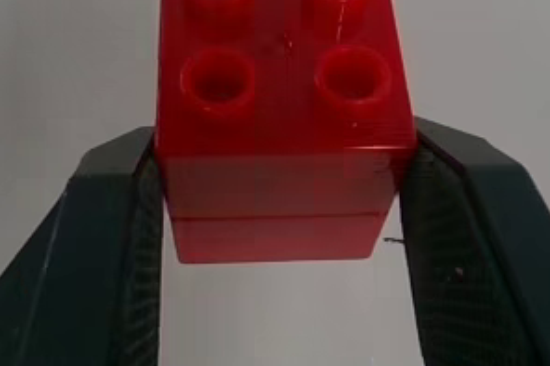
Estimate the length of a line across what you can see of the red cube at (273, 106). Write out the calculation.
True size ~ 3.0 cm
Opposite edges: (156, 108), (409, 104)
Size in the image = sqrt((409 - 156)**2 + (108 - 104)**2) = 253 px
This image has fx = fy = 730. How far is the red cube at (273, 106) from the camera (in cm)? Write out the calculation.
Depth = focal length * true size / size in the image = 730 * 3.0 / 253 = 8.7 cm
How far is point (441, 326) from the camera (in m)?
0.078
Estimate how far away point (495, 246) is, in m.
0.066
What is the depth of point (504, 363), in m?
0.062
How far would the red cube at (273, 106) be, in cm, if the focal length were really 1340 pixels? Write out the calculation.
Depth = focal length * true size / size in the image = 1340 * 3.0 / 253 = 15.9 cm
